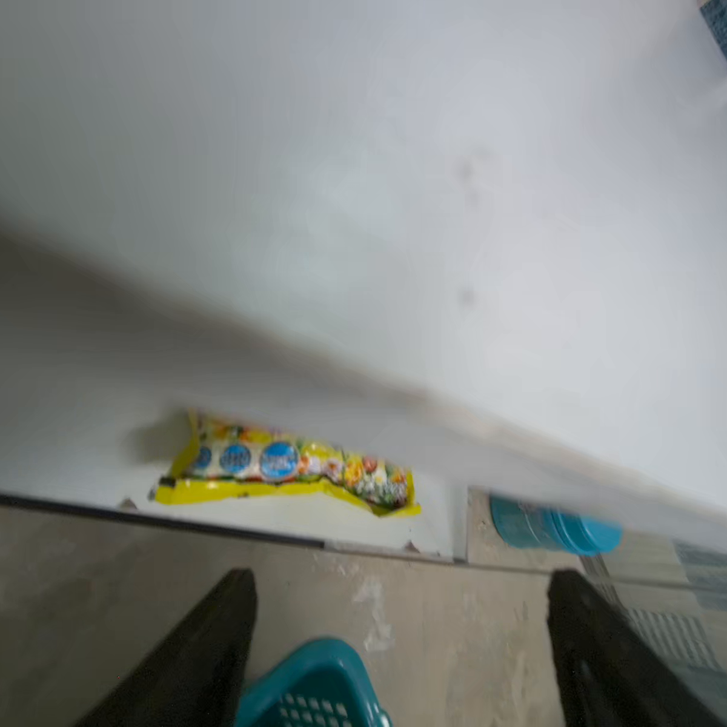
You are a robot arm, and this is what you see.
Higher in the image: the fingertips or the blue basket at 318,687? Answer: the fingertips
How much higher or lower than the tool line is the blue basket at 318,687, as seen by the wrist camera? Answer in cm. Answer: 18.4 centimeters down
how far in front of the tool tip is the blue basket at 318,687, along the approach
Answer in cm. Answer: ~6.8 centimeters
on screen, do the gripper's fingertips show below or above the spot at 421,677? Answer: above
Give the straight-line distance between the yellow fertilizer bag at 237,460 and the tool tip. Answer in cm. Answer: ~8.8 centimeters
